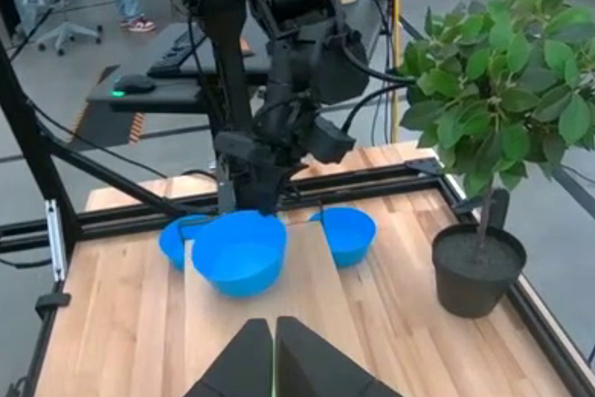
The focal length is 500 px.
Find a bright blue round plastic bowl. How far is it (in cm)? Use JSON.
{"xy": [238, 248], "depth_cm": 64.1}
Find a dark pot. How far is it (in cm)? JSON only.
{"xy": [472, 281], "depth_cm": 65.5}
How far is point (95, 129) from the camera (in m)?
3.190
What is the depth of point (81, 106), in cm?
341.1
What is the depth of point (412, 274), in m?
0.799
